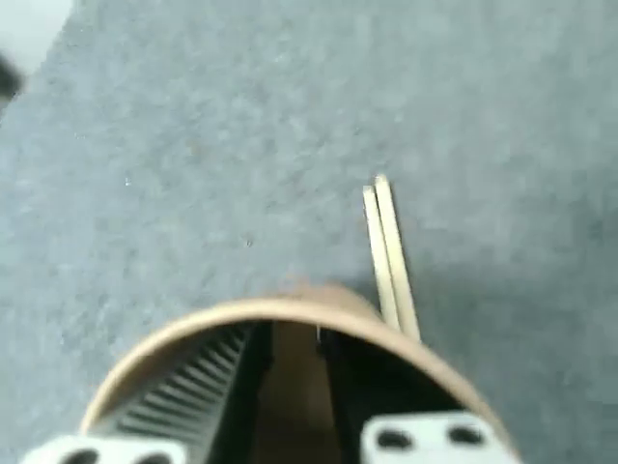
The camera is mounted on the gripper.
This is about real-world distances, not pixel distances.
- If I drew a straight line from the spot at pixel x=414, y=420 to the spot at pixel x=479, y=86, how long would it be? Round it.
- Approx. 13 cm.
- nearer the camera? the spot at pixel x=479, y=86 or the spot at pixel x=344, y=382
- The spot at pixel x=344, y=382.
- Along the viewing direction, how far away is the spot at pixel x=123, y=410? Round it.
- Approx. 8 cm.
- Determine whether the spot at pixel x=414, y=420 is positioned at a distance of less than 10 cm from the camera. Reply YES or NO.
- YES.
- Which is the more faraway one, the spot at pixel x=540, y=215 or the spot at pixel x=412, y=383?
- The spot at pixel x=540, y=215.
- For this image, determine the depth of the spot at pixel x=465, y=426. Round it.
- Approx. 8 cm.
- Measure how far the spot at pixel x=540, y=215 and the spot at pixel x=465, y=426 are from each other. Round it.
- Approx. 10 cm.
